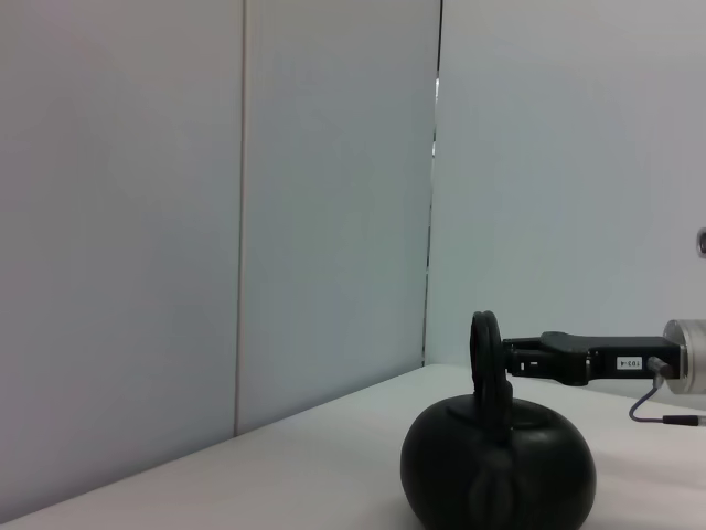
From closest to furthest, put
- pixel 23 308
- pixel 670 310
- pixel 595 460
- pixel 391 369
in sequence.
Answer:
1. pixel 23 308
2. pixel 595 460
3. pixel 670 310
4. pixel 391 369

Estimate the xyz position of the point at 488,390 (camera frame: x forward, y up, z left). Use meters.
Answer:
(0.443, -0.081, -0.094)

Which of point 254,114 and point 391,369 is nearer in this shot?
point 254,114

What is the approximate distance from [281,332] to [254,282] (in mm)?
75

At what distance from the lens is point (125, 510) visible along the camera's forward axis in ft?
1.654

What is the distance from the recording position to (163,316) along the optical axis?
22.86 inches

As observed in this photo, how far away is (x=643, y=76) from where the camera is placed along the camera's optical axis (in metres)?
0.831

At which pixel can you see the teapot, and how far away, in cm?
[498,477], 41.2 cm

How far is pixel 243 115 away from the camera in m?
0.638

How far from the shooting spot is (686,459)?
2.102 ft

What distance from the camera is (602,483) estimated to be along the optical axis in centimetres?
58.1

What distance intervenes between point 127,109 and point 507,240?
1.904 feet

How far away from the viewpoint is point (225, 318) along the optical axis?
645 millimetres

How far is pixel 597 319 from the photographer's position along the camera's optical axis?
88.5 centimetres

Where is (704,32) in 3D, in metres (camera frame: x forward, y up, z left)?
(0.792, 0.275, -0.420)

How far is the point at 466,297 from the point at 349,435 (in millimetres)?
370

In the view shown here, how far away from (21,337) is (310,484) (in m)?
0.252

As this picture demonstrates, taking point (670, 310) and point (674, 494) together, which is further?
point (670, 310)
